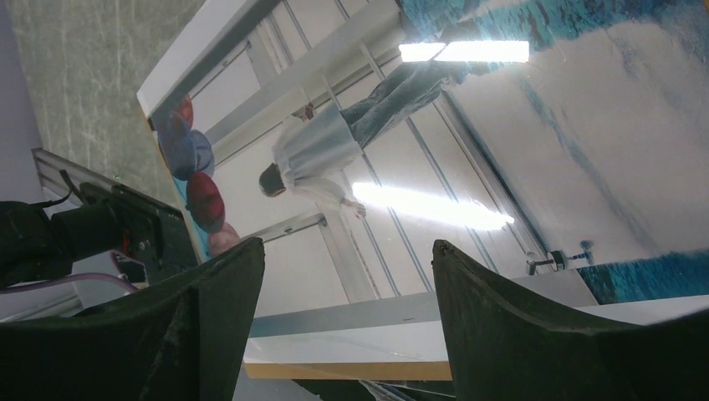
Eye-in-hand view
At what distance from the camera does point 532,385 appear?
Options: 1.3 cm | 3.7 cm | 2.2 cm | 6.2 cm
6.2 cm
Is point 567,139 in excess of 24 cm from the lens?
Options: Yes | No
No
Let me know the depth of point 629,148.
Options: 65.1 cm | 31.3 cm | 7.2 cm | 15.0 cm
15.0 cm
